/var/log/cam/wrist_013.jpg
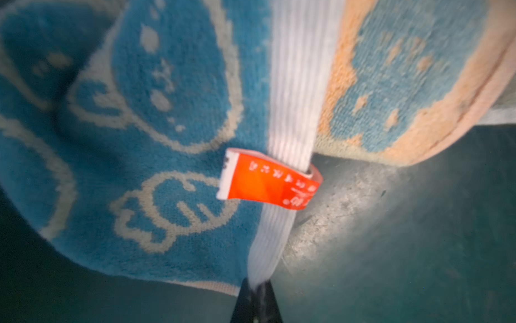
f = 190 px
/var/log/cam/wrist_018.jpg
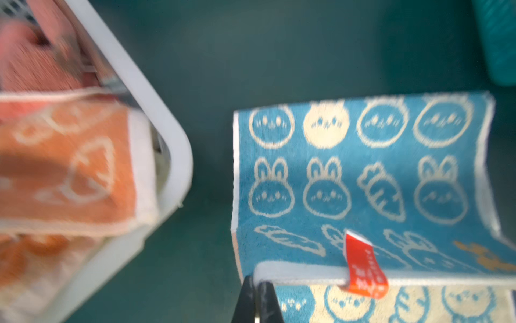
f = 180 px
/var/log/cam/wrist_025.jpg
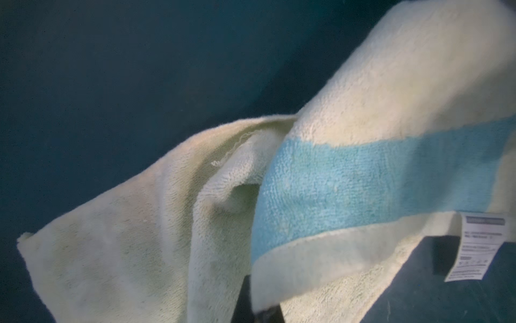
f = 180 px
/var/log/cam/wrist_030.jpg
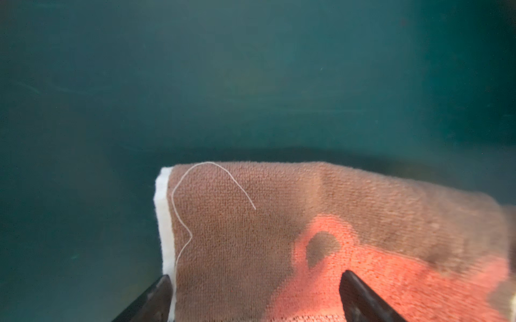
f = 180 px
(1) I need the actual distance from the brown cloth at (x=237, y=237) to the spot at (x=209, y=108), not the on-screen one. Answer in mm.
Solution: 73 mm
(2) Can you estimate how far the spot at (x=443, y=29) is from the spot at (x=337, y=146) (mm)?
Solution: 113 mm
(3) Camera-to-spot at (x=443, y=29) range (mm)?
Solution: 129 mm
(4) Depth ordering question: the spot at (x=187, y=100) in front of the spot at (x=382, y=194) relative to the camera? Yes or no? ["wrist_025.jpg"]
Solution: no
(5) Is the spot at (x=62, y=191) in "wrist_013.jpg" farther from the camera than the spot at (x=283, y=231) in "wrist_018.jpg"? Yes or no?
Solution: no
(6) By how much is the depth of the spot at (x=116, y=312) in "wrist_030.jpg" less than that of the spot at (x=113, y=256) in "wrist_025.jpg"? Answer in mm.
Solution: 29 mm
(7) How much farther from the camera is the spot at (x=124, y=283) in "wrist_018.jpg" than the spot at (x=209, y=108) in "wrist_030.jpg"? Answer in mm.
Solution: 100 mm
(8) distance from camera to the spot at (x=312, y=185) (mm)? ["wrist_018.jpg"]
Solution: 193 mm
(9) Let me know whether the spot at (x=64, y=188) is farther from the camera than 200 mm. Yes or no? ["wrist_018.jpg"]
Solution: no
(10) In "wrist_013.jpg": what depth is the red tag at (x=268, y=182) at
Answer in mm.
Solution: 76 mm
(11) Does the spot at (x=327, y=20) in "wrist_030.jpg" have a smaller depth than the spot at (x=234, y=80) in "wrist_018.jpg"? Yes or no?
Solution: yes
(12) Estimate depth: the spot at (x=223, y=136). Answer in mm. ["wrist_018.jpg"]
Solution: 220 mm
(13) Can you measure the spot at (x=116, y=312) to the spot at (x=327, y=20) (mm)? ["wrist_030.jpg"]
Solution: 209 mm
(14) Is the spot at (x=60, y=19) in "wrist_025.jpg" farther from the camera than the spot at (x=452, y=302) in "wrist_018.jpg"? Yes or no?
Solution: no
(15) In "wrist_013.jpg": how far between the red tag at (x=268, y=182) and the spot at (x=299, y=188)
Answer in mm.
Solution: 14 mm
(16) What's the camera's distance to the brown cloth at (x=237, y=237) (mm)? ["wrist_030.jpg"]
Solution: 103 mm
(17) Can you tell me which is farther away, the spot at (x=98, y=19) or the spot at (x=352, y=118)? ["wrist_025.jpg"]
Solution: the spot at (x=98, y=19)
